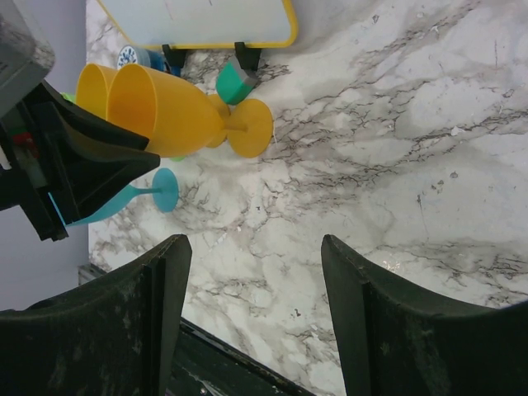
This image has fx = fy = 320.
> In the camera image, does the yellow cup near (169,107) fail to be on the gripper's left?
no
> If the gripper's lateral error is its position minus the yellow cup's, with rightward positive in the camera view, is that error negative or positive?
positive
